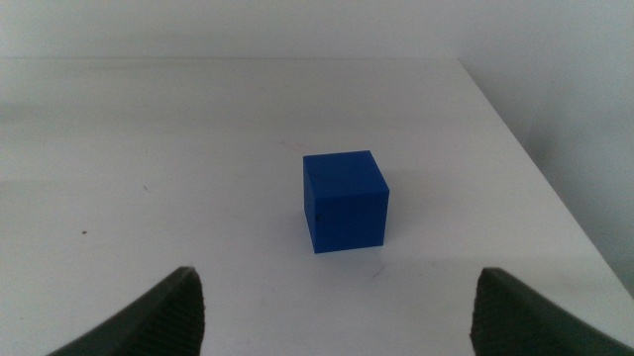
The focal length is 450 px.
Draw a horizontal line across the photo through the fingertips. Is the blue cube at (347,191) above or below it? above
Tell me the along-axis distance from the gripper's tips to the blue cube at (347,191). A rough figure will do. about 7 inches
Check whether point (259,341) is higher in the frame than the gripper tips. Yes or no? no
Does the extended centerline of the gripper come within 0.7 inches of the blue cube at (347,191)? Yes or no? no
